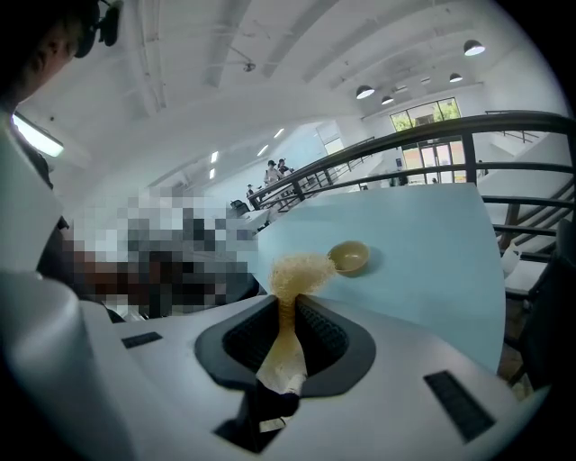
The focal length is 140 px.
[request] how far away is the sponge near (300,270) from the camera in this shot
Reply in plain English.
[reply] The sponge near (300,270) appears at a camera distance of 10.0 cm.
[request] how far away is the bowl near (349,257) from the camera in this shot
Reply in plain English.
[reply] The bowl near (349,257) appears at a camera distance of 37.2 cm.
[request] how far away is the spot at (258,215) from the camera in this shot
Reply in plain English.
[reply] The spot at (258,215) appears at a camera distance of 185.1 cm.
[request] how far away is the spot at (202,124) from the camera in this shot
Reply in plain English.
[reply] The spot at (202,124) appears at a camera distance of 208.9 cm.
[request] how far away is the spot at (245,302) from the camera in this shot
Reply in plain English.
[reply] The spot at (245,302) appears at a camera distance of 9.0 cm.
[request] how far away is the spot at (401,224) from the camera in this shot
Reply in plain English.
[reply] The spot at (401,224) appears at a camera distance of 38.5 cm.
